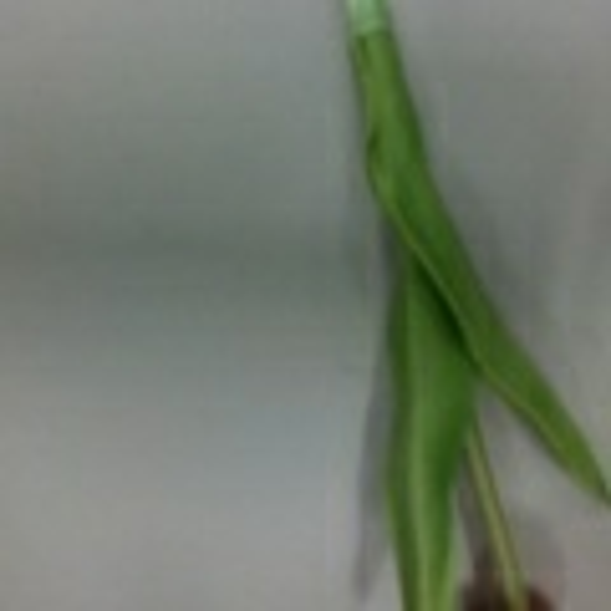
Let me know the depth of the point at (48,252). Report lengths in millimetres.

149

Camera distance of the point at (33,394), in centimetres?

16.0

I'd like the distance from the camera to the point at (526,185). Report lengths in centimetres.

14.7

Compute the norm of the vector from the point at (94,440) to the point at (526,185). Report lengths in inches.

4.1

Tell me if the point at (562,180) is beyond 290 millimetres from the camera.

no

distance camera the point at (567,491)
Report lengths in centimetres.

17.5

